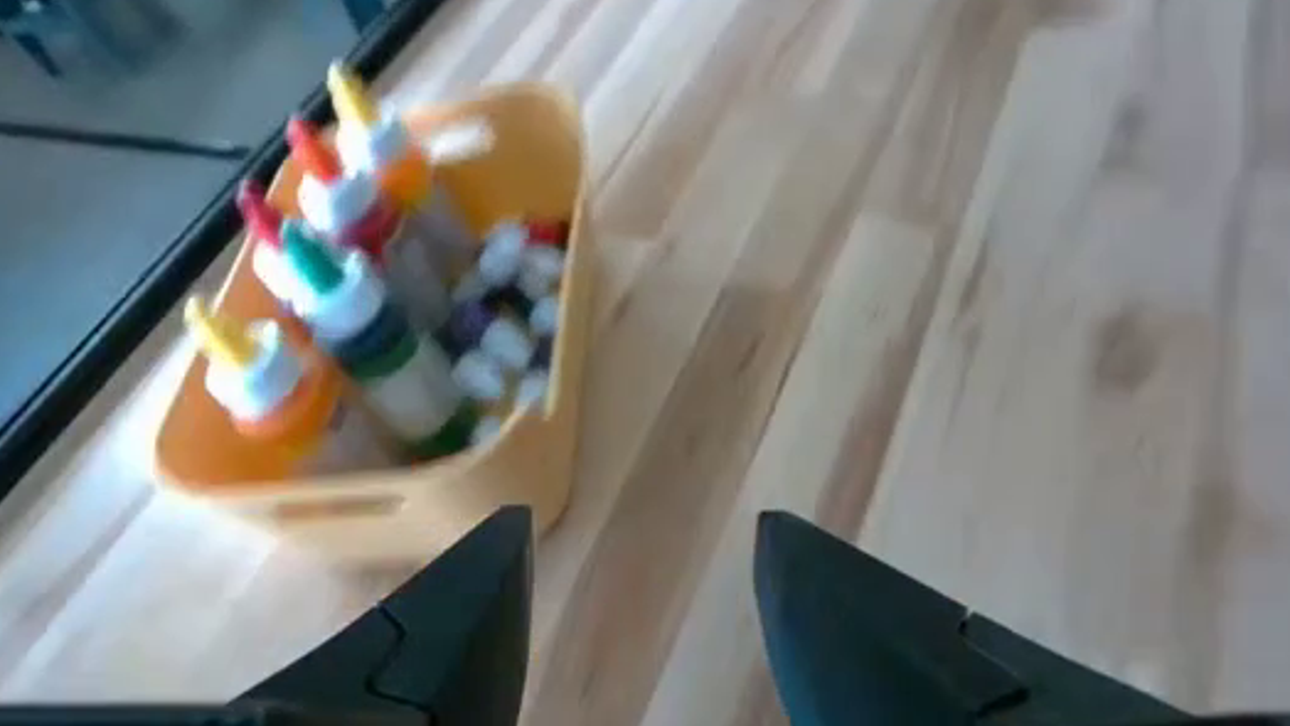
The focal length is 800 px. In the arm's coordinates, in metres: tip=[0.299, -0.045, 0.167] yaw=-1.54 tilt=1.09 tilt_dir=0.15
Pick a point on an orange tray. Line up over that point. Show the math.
Orange tray: at (372, 515)
Going straight down, the gripper lands: below the image
Error right in the image ≈ -0.107 m
Error up in the image ≈ 0.094 m
Image right, in the arm's axes = (cos(yaw), sin(yaw)) = (cos(-1.54), sin(-1.54)) = (0.031, -1.000)
Image up, in the arm's axes = (-sin(yaw), cos(yaw)) = (1.000, 0.031)
Move = error right * image right + error up * image up = -0.107 * (0.031, -1.000) + 0.094 * (1.000, 0.031) = (0.091, 0.110) m
Target = tip + move = (0.299, -0.045) + (0.091, 0.110) = (0.390, 0.065) m
Length of the move = sqrt(0.091^2 + 0.110^2) = 0.143 m
Lined up to begin with (within 0.02 m)? 0.143 >= 0.02, so no
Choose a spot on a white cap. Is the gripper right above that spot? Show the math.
White cap: at (259, 385)
Going straight down, the gripper lands: below the image
Error right in the image ≈ -0.135 m
Error up in the image ≈ 0.123 m
Image right, in the arm's axes = (cos(yaw), sin(yaw)) = (cos(-1.54), sin(-1.54)) = (0.031, -1.000)
Image up, in the arm's axes = (-sin(yaw), cos(yaw)) = (1.000, 0.031)
Move = error right * image right + error up * image up = -0.135 * (0.031, -1.000) + 0.123 * (1.000, 0.031) = (0.119, 0.139) m
Target = tip + move = (0.299, -0.045) + (0.119, 0.139) = (0.418, 0.094) m
Length of the move = sqrt(0.119^2 + 0.139^2) = 0.183 m
Lined up (within 0.02 m)? 0.183 >= 0.02, so no
